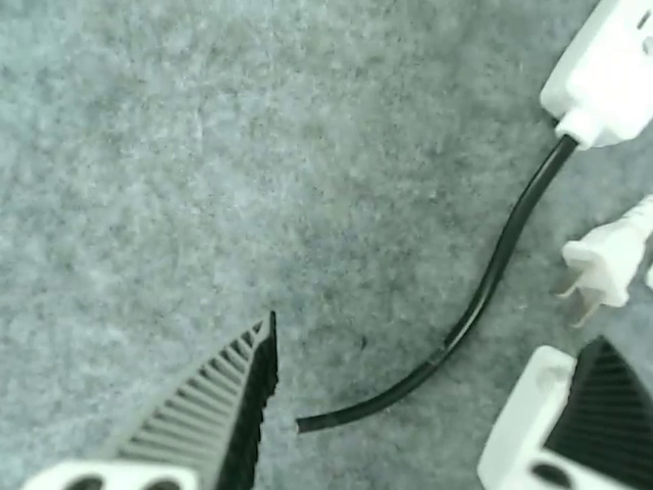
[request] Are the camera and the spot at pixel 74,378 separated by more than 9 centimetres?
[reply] Yes
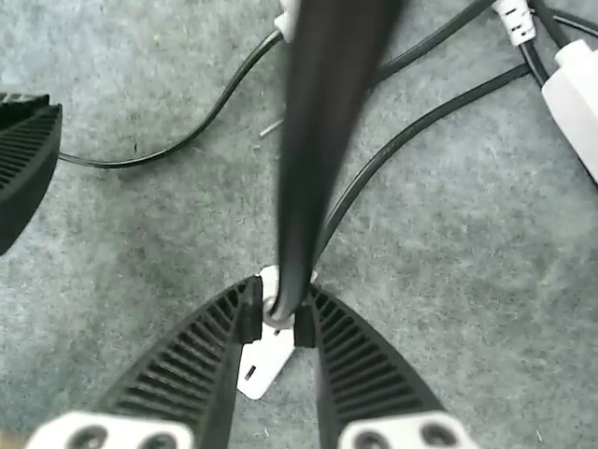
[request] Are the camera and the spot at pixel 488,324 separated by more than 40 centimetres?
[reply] No
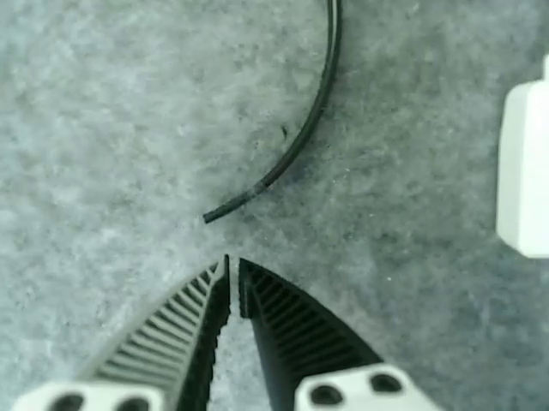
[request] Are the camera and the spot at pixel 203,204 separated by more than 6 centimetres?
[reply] Yes
